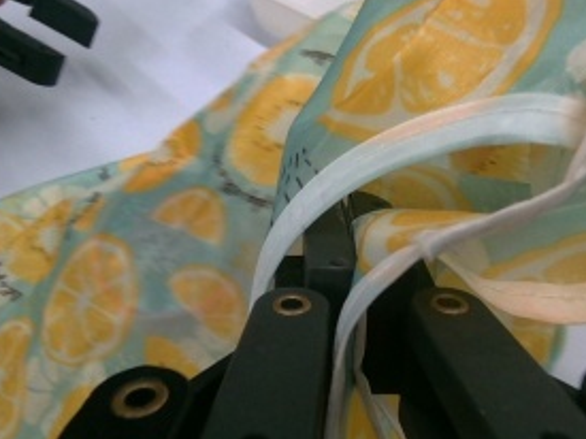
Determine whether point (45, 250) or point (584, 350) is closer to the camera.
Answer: point (584, 350)
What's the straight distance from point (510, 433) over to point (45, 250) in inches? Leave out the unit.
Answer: 10
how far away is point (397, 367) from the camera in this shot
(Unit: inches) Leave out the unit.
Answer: 3
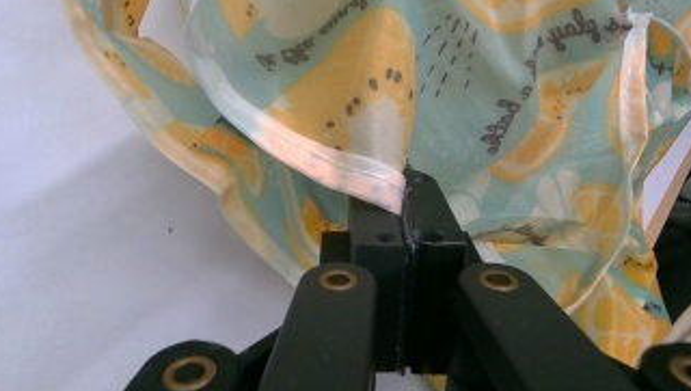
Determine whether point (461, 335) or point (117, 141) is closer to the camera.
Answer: point (461, 335)
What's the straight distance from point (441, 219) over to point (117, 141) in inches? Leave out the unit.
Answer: 5
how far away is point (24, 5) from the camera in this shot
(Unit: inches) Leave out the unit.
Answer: 7
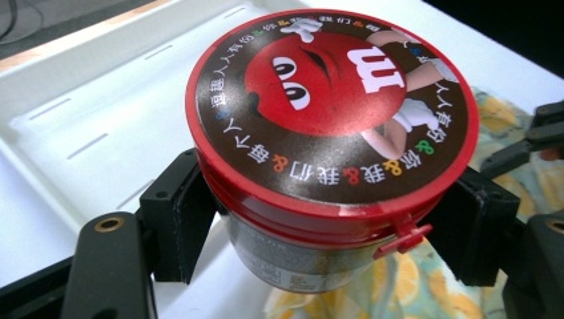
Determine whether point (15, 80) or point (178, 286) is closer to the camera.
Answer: point (178, 286)
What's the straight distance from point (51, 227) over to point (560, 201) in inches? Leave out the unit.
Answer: 17
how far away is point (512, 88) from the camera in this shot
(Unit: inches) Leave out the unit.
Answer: 15
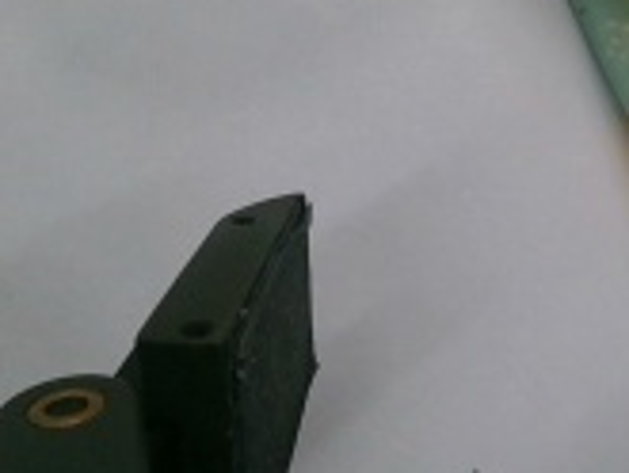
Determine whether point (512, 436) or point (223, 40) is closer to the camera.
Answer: point (512, 436)
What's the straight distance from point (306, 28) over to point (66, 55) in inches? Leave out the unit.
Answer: 2
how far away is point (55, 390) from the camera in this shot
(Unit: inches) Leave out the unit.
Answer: 3
